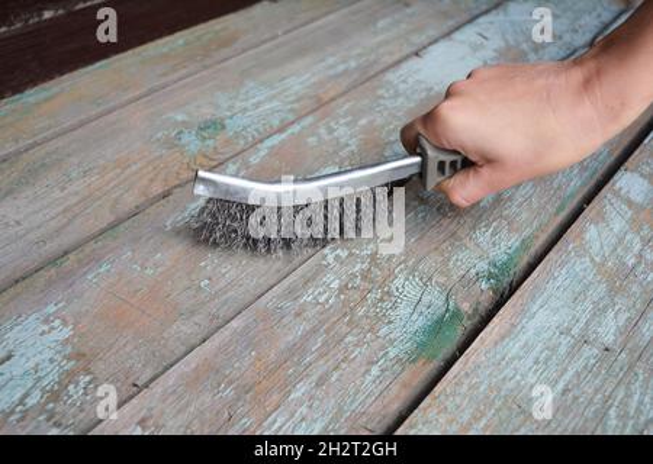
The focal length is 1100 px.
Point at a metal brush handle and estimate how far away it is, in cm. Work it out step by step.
Pixel: (347, 179)
Edge pixels: (196, 193), (466, 161)
Size in the image = sqrt((466 - 196)^2 + (193 - 161)^2) = 272 px
True size ≈ 14.0 cm
Depth = focal length * true size / size in the image = 1100 * 14.0 / 272 = 56.6 cm
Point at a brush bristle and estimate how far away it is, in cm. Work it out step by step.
Pixel: (238, 215)
Edge pixels: (192, 228), (391, 209)
Size in the image = sqrt((391 - 192)^2 + (228 - 209)^2) = 200 px
True size ≈ 10.5 cm
Depth = focal length * true size / size in the image = 1100 * 10.5 / 200 = 57.8 cm
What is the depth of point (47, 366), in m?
0.513
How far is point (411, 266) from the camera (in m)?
0.571
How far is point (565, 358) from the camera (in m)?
0.524
